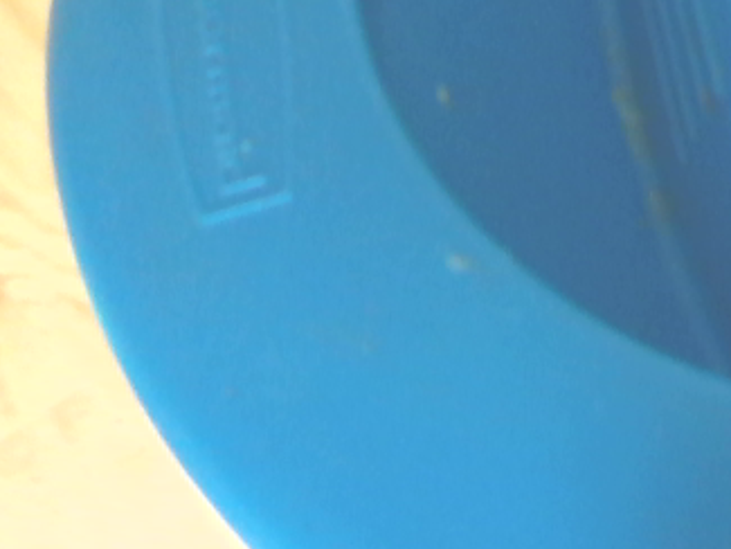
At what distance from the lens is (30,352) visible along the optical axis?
0.350 m

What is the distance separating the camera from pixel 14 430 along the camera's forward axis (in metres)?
0.358

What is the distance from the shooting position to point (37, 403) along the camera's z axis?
35.6cm

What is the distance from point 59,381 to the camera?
1.161 ft
